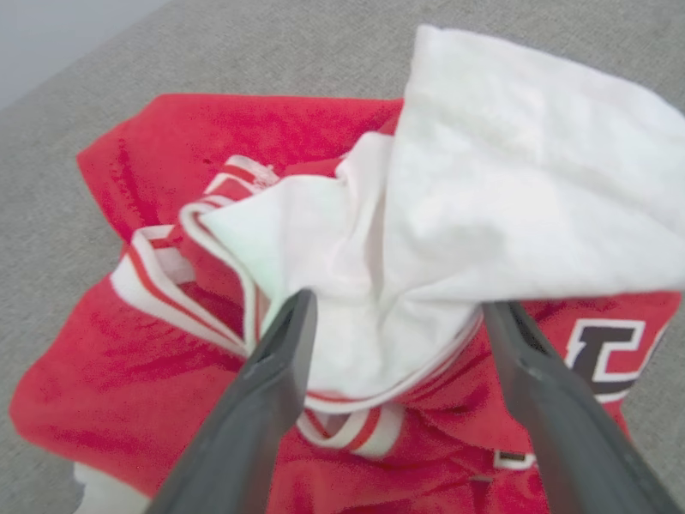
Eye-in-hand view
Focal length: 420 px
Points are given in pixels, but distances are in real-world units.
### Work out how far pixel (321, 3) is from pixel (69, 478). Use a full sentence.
Pixel (69, 478) lies at a distance from pixel (321, 3) of about 24.6cm.

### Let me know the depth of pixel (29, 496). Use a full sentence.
The range from the camera to pixel (29, 496) is 16.2cm.

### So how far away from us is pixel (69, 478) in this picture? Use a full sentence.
From the lens, pixel (69, 478) is about 16.3cm away.

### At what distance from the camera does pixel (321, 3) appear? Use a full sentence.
The camera is separated from pixel (321, 3) by 23.4cm.

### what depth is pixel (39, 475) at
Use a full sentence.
In this image, the depth of pixel (39, 475) is roughly 16.5cm.

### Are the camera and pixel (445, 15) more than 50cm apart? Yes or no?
No.

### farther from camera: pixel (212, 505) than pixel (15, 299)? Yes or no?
No.

